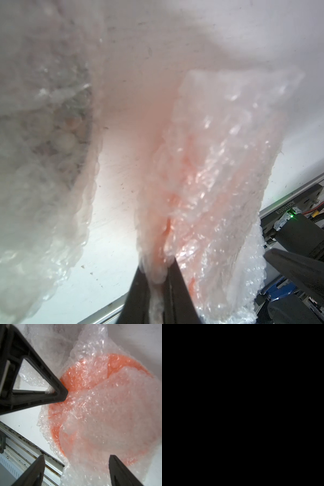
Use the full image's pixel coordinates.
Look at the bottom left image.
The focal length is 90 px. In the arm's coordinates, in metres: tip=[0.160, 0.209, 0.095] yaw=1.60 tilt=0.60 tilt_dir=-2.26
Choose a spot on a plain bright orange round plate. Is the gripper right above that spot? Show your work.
Plain bright orange round plate: pixel (86, 371)
Where the gripper would land: (88, 444)
Gap right in the image ≈ -0.002 m
Gap up in the image ≈ 0.090 m
Image right, in the arm's axes = (cos(yaw), sin(yaw)) = (cos(1.60), sin(1.60)) = (-0.029, 1.000)
Image up, in the arm's axes = (-sin(yaw), cos(yaw)) = (-1.000, -0.029)
Move = gap right · image right + gap up · image up = -0.002 · (-0.029, 1.000) + 0.090 · (-1.000, -0.029) = (-0.090, -0.005) m
New position = tip + move = (0.160, 0.209) + (-0.090, -0.005) = (0.070, 0.204) m
Length of the move = √((-0.090)² + (-0.005)²) = 0.090 m
Lined up (within 0.02 m)? 0.090 ≥ 0.02, so no
